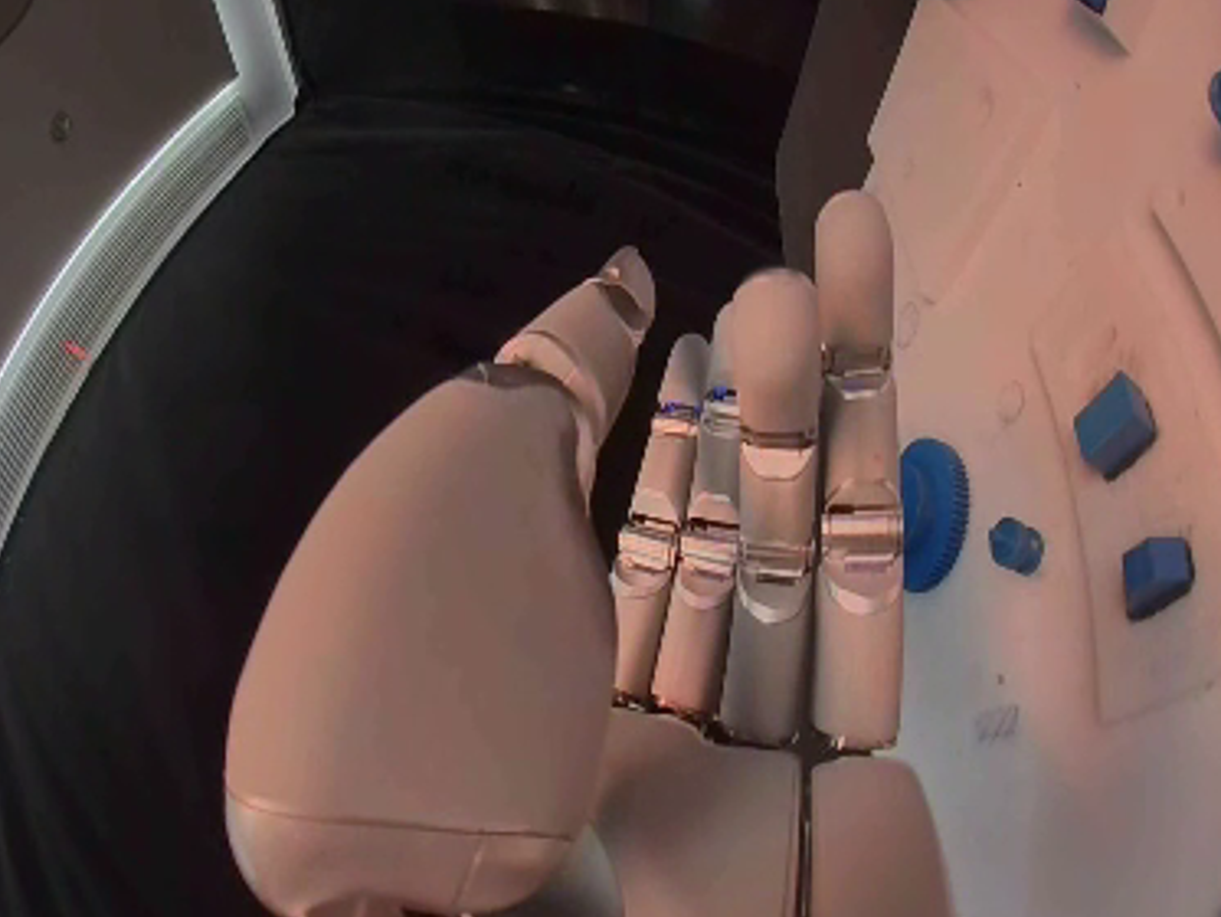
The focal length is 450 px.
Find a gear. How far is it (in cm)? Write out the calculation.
Pixel: (931, 519)
Endpoints: (934, 440), (934, 587)
Size in pixels = 587 - 440 = 147 px
Actual size ≈ 5.5 cm
Depth = focal length × actual size / size in pixels = 450 × 5.5 / 147 = 16.8 cm
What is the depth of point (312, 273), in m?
0.98
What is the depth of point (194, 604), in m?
0.69
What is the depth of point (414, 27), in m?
1.10
